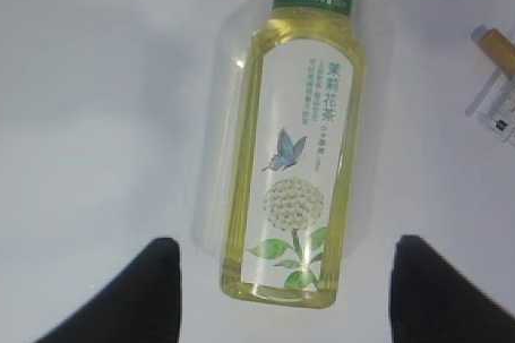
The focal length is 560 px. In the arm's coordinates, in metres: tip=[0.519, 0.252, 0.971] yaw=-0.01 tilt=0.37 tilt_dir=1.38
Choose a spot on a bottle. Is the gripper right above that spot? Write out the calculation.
Bottle: pixel (298, 125)
Going straight down, the gripper lands at: (260, 194)
Error right in the image ≈ 0.018 m
Error up in the image ≈ 0.033 m
Image right, in the arm's axes = (cos(yaw), sin(yaw)) = (cos(-0.01), sin(-0.01)) = (1.000, -0.010)
Image up, in the arm's axes = (-sin(yaw), cos(yaw)) = (0.010, 1.000)
Move = error right · image right + error up · image up = 0.018 · (1.000, -0.010) + 0.033 · (0.010, 1.000) = (0.018, 0.033) m
Goal = tip + move = (0.519, 0.252) + (0.018, 0.033) = (0.537, 0.285) m
Length of the move = √(0.018² + 0.033²) = 0.038 m
Lined up (within 0.02 m)? 0.038 ≥ 0.02, so no
